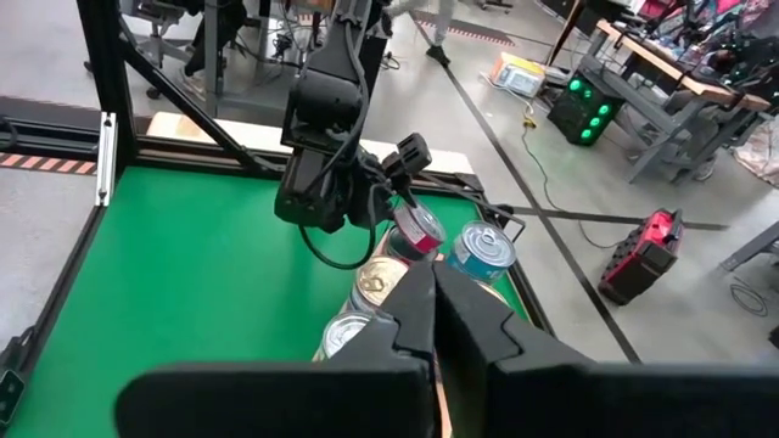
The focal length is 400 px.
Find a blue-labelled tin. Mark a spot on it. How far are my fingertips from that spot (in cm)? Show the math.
Where the fingertips would meet: at (427, 287), depth ~ 10.9 cm
Blue-labelled tin: at (482, 254), depth ~ 57.8 cm
Forward = object depth - fingertip depth = 57.8 - 10.9 = 46.9 cm
Right of the fingertips ~ 12.6 cm
Down from the fingertips ~ 3.2 cm
Straight-line distance = sqrt(forward**2 + right**2 + down**2) = sqrt(46.9**2 + 12.6**2 + 3.2**2) = 48.7 cm
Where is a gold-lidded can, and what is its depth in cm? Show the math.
Pixel: (382, 271)
Opposite edges: (352, 309), (391, 258)
Apparent span = sqrt((391 - 352)**2 + (309 - 258)**2) = 64 px
Actual span ~ 8.7 cm
Distance from the camera = focal length * actual span / apparent span = 400 * 8.7 / 64 = 54.4 cm
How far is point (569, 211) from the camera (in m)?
3.050
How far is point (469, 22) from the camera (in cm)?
573.7
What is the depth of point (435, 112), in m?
3.649
